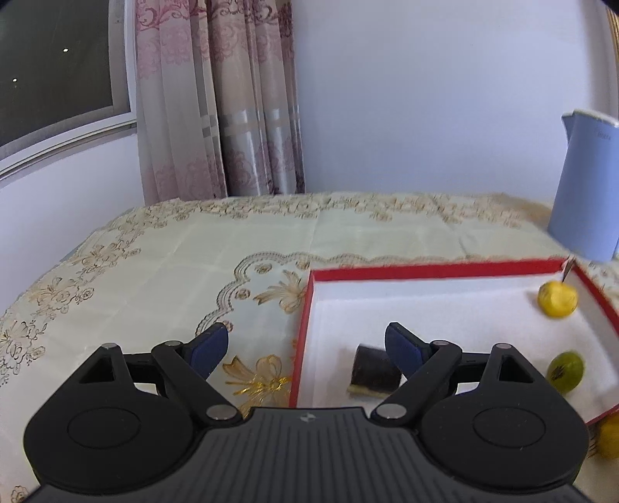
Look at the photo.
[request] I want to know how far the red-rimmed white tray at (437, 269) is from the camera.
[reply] Depth: 266 millimeters.
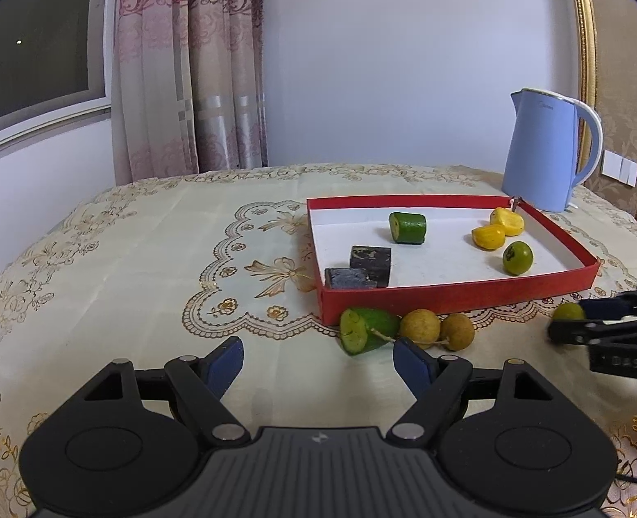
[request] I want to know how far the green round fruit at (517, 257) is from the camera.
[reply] Depth: 265 millimeters.
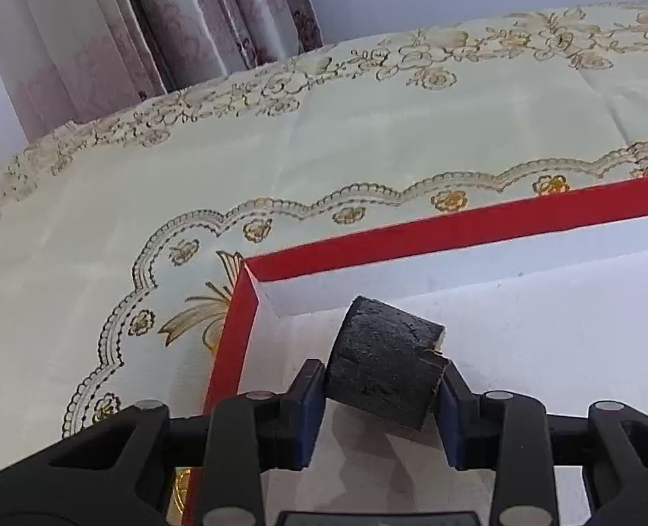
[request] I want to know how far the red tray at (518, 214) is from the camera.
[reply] Depth: 184 millimeters.
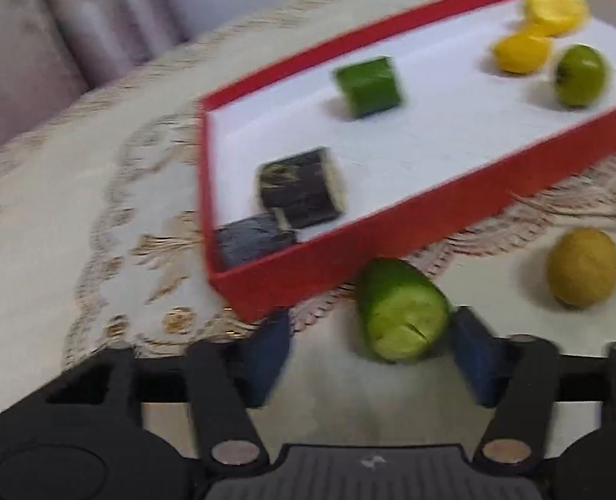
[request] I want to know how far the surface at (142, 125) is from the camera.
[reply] Depth: 418 millimeters.
